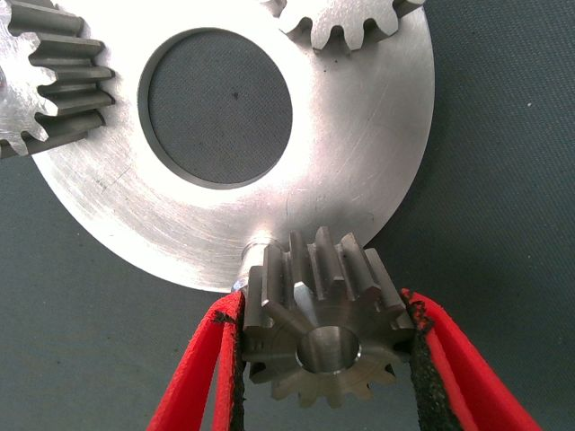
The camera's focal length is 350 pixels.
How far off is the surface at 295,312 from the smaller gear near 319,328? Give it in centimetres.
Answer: About 1.1 centimetres
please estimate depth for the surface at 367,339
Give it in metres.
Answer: About 0.082 metres
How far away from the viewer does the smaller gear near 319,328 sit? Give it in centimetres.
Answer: About 8.4 centimetres
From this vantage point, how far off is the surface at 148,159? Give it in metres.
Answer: About 0.124 metres
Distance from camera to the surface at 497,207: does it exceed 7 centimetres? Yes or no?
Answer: Yes
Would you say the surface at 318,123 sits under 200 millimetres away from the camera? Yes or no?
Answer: Yes
